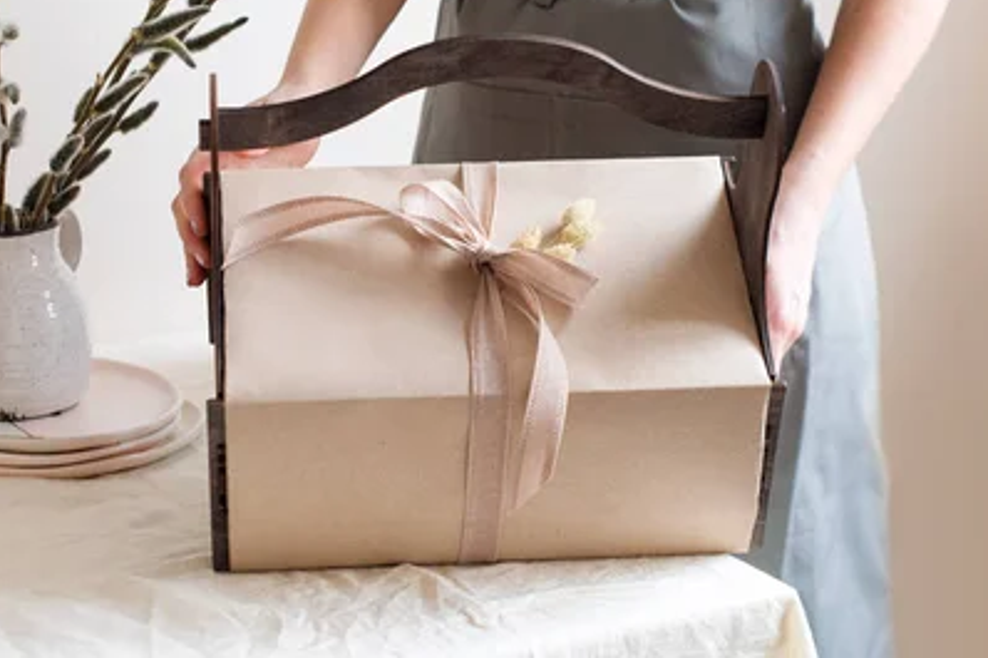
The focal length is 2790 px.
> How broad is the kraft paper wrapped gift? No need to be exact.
35 cm
